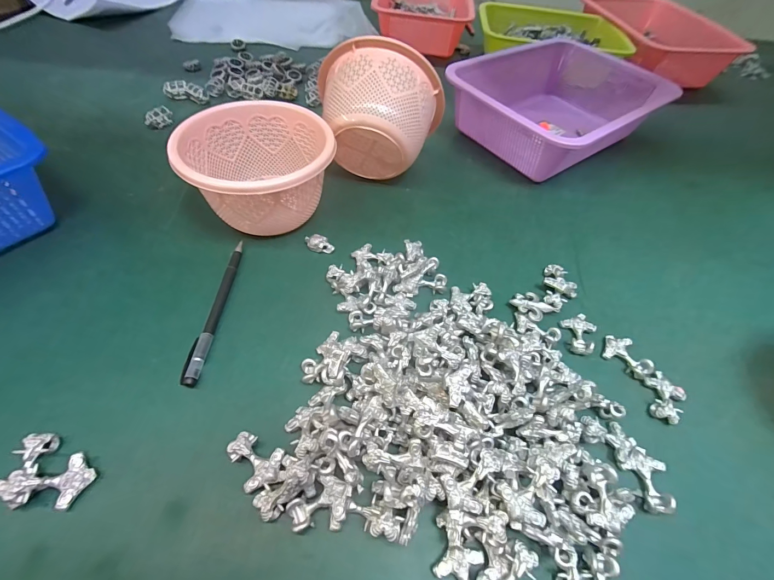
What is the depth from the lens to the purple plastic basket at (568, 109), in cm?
51.8
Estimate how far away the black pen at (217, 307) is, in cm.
31.4
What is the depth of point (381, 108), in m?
0.363
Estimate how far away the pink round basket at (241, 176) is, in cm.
36.8
